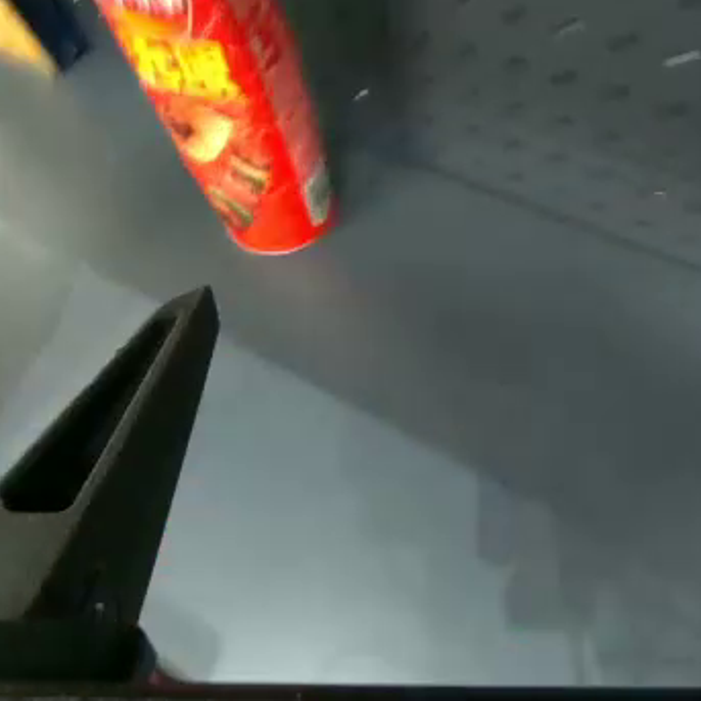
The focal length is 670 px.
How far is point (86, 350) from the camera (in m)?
0.361
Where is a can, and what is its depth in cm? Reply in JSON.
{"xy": [195, 15], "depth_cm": 26.3}
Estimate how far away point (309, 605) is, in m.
0.299
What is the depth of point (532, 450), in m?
0.326
